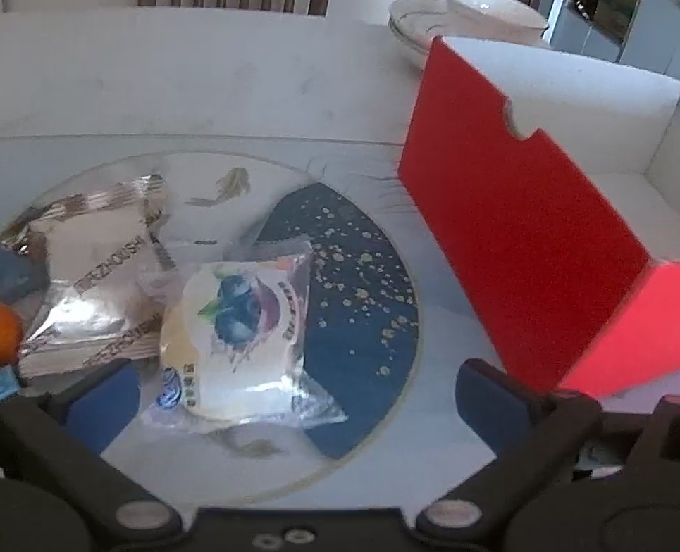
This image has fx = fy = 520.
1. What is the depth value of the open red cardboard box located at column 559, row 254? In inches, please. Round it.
~9 inches.
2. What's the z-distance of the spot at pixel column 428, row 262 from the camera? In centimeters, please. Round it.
~32 centimeters.
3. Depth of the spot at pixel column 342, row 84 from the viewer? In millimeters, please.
~467 millimeters.
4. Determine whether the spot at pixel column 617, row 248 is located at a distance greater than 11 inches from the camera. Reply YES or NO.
NO.
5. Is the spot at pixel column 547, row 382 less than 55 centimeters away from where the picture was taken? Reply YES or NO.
YES.
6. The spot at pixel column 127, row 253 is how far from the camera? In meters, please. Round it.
~0.23 meters.
